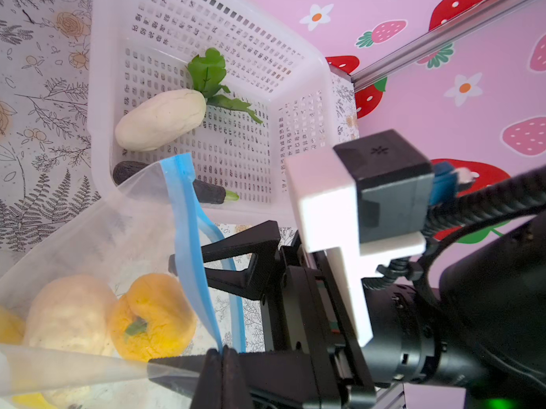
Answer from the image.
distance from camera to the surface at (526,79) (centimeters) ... 60.8
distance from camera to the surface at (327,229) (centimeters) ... 10.5
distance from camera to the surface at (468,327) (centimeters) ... 15.2
